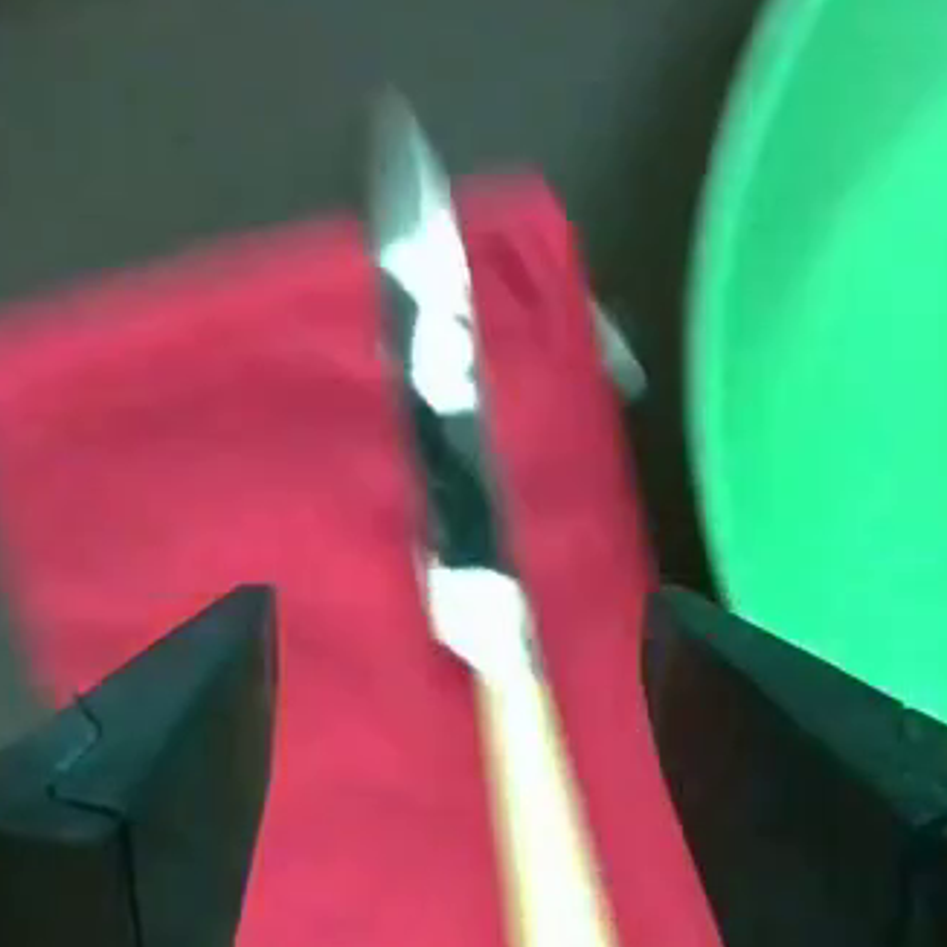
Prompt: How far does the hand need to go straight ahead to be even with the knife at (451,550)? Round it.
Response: Looks like 3 inches.

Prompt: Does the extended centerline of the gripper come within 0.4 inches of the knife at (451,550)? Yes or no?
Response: no

